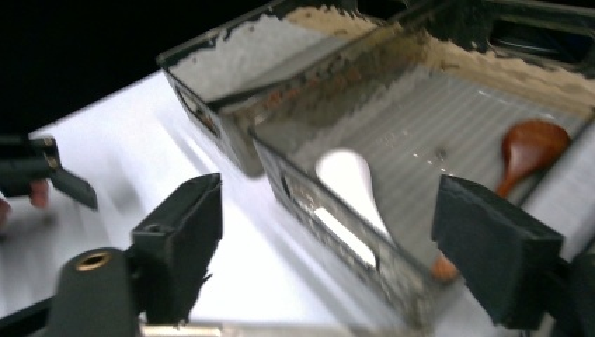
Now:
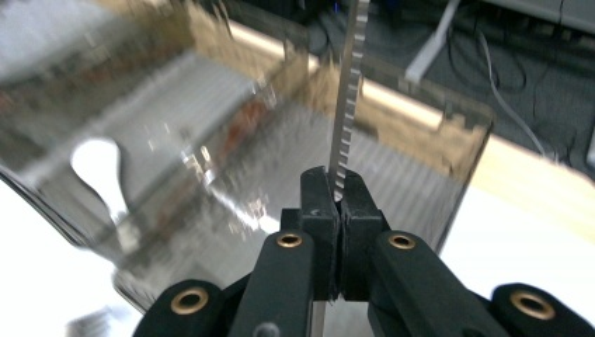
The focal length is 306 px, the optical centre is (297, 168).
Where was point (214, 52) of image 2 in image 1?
[447, 67]
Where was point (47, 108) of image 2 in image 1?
[298, 111]
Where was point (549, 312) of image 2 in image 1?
on the gripper
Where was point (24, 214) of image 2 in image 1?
[265, 221]
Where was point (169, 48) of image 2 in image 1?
[410, 58]
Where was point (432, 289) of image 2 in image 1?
on the gripper
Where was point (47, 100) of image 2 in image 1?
[301, 101]
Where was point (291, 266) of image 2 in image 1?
on the gripper
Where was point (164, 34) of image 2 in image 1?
[413, 41]
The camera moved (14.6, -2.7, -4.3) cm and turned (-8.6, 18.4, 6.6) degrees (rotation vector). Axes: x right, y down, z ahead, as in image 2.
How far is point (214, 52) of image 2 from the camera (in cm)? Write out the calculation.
Match in image 1: (447, 67)
Lens distortion: small
Without the rotation = (447, 67) rotated by (8.6, -18.4, -6.6) degrees = (330, 14)
Parallax in x = 330 − 214 = 116 px
Pixels from centre = 330 − 297 = 33 px
Depth = (focal length × move right − pixels from centre × move ahead) ÷ parallax = (306 × 14.6 − 33 × (-4.3)) ÷ 116 = (4467.6 − (-141.9)) ÷ 116 = 4609.5 ÷ 116 = 39.7 cm
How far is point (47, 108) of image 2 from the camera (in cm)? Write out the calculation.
Match in image 1: (298, 111)
Lens distortion: small
Without the rotation = (298, 111) rotated by (8.6, -18.4, -6.6) degrees = (184, 63)
Parallax in x = 184 − 47 = 137 px
Pixels from centre = 184 − 297 = -113 px
Depth = (focal length × move right − pixels from centre × move ahead) ÷ parallax = (306 × 14.6 − (-113) × (-4.3)) ÷ 137 = (4467.6 − 485.9) ÷ 137 = 3981.7 ÷ 137 = 29.1 cm
